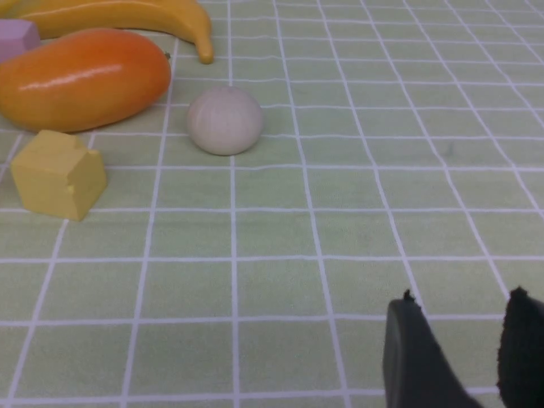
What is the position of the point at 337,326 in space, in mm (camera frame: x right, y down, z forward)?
(32, 59, 250)

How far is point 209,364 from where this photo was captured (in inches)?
9.07

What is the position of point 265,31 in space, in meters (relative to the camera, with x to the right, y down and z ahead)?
(-0.006, -0.162, 0.486)

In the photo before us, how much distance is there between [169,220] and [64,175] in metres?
0.062

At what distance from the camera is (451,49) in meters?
0.477

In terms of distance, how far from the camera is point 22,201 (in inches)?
11.74

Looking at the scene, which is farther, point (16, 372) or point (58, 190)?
point (58, 190)

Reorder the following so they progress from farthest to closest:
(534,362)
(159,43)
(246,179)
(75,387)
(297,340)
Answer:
1. (159,43)
2. (246,179)
3. (297,340)
4. (75,387)
5. (534,362)

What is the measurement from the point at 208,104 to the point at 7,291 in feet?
0.526

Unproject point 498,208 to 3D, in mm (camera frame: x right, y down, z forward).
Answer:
(139, 3, 321)

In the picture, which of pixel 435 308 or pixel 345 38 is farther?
pixel 345 38

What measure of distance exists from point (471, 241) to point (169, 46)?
302 millimetres

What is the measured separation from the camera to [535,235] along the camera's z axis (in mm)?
306

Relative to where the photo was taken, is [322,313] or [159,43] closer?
[322,313]

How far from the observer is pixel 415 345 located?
0.297ft

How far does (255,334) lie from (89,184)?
12.9 centimetres

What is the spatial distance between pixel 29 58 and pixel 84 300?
173 mm

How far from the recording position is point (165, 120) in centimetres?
36.9

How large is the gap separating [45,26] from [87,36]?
132 millimetres

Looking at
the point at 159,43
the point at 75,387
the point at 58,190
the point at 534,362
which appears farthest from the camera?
the point at 159,43

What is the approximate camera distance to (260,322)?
0.816ft

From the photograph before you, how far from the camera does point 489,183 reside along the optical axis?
0.338 metres

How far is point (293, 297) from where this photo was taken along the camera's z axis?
0.260 metres
